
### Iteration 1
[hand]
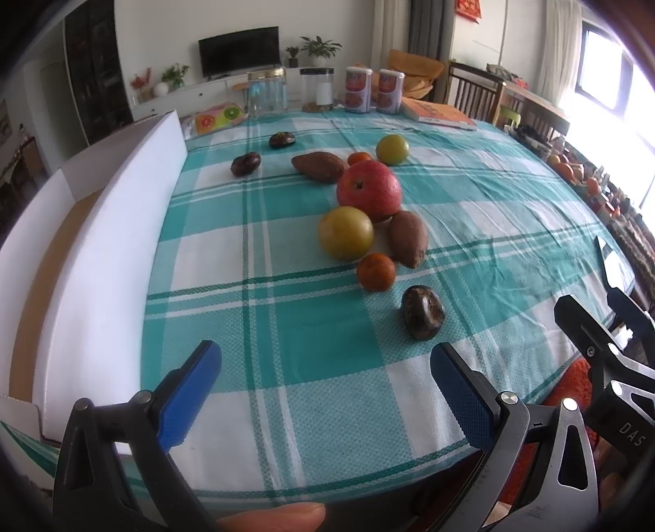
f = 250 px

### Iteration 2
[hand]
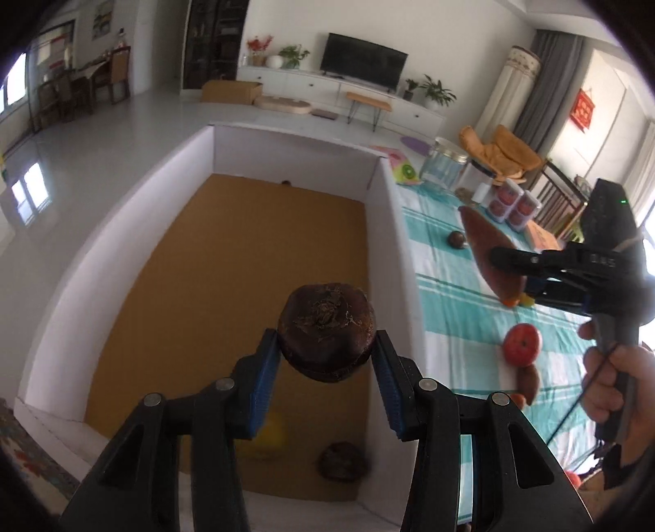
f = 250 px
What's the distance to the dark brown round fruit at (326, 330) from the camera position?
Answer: 10.7 cm.
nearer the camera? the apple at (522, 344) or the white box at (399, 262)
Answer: The white box.
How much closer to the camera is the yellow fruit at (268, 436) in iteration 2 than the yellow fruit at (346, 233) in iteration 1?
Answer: 5.1 cm.
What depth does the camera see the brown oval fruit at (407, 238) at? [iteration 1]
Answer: 20.9 cm.
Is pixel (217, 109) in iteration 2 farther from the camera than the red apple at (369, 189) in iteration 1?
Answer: Yes.
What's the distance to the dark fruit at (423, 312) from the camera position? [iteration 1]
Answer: 16.7 cm.
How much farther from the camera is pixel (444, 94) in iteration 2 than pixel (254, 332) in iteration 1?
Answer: 185.8 cm.
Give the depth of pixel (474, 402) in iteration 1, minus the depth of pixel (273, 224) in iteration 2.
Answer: -28.1 cm.
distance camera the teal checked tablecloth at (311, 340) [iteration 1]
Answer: 18.7 cm.
